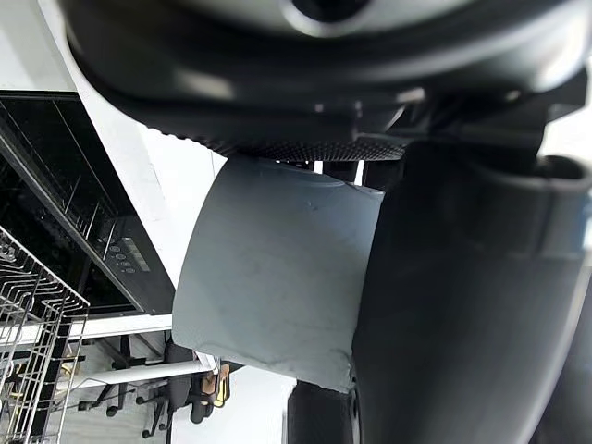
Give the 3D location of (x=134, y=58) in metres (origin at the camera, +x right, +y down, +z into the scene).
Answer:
(-0.029, -0.030, 0.046)

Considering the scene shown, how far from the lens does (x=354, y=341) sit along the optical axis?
2.65 inches

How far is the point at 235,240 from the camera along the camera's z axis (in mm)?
72

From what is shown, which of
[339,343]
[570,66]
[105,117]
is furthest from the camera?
[105,117]

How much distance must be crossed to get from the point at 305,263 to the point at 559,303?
1.96 inches

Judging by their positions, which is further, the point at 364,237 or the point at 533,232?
the point at 364,237

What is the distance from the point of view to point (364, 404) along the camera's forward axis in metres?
0.063

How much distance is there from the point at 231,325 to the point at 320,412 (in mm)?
36

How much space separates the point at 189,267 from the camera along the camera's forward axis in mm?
73

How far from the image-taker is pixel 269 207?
74 mm

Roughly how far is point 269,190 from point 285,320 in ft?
0.115

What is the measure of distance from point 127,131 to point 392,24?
30.5cm

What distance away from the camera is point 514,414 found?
0.050 meters

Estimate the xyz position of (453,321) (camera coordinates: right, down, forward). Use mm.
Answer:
(26, 15, 50)

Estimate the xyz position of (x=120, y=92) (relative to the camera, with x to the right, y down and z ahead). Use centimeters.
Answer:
(-3.5, -2.7, 5.1)

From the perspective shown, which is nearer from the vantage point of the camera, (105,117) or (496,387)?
(496,387)

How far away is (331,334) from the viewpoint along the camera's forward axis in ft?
0.225

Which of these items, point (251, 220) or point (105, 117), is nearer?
point (251, 220)

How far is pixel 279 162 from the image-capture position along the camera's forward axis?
0.278 feet

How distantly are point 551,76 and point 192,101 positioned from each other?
0.059 m

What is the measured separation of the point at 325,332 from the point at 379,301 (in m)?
0.017

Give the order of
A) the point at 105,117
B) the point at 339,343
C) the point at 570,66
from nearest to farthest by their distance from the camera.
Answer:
the point at 570,66 → the point at 339,343 → the point at 105,117

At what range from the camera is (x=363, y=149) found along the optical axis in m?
0.066
